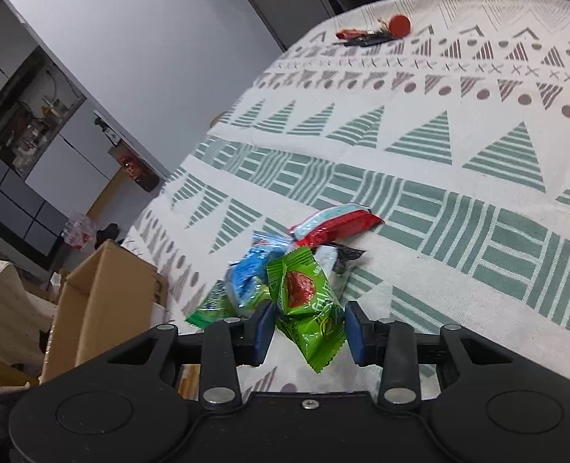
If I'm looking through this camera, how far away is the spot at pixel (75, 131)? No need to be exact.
77 inches
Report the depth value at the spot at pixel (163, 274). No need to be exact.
15 inches
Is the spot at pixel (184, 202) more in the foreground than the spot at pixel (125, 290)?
no
